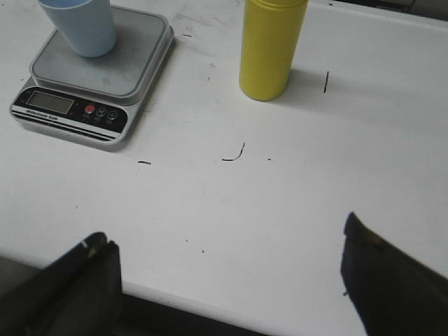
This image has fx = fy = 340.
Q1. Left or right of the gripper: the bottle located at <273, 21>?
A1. Right

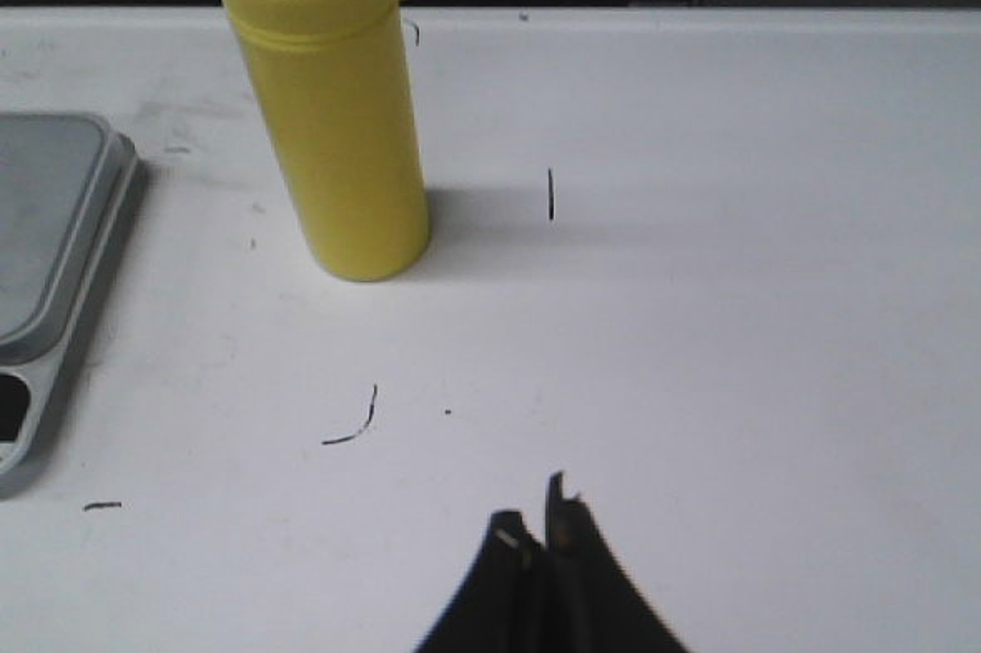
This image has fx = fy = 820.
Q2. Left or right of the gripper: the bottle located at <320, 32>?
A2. Left

